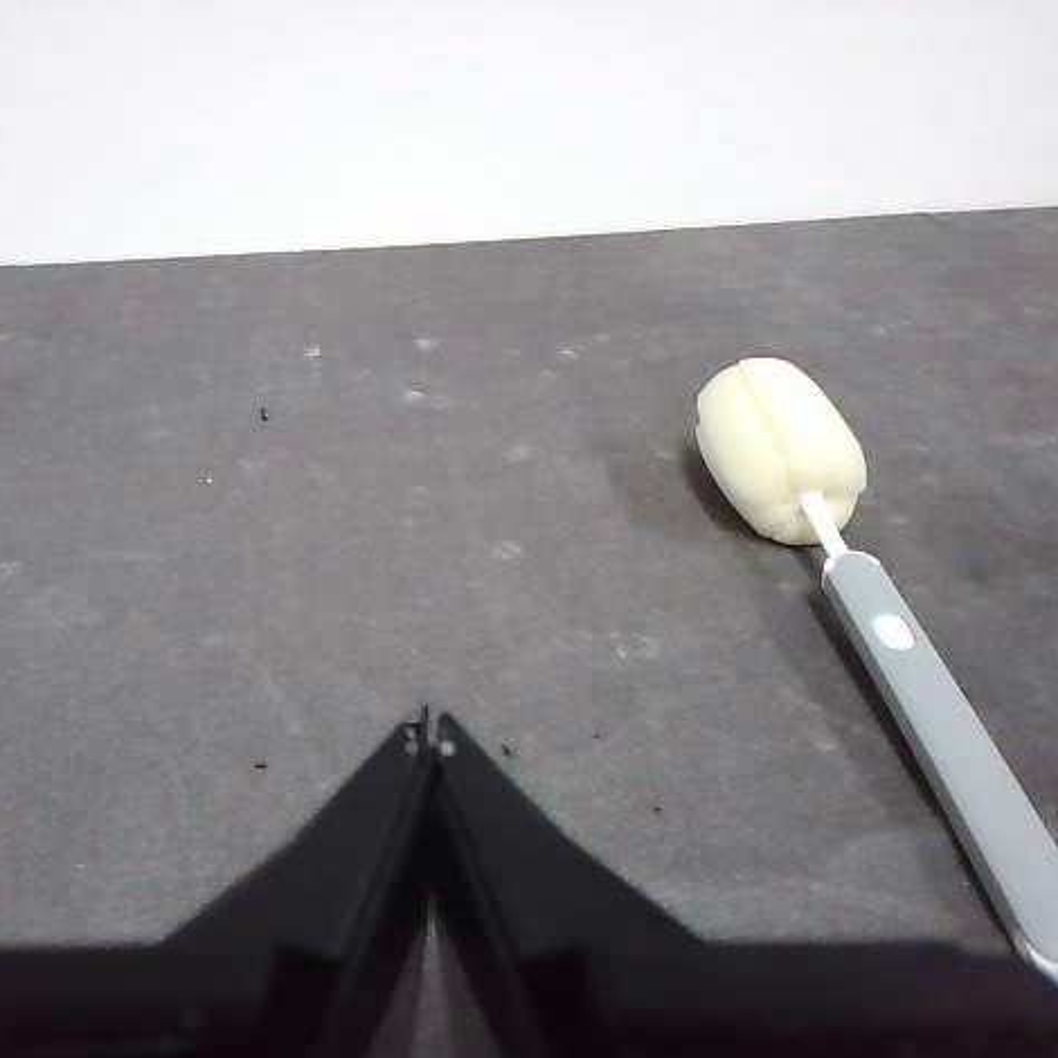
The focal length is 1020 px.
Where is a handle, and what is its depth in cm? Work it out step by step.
Position in the image: (1038, 899)
Edge pixels: (946, 813), (1012, 773)
Span in the image = √((1012 − 946)² + (813 − 773)²) = 77 px
Physical span ≈ 2.0 cm
Distance = focal length × physical span / span in the image = 1020 × 2.0 / 77 = 26.5 cm
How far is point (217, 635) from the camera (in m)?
0.351
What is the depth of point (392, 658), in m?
0.339
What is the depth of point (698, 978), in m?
0.055
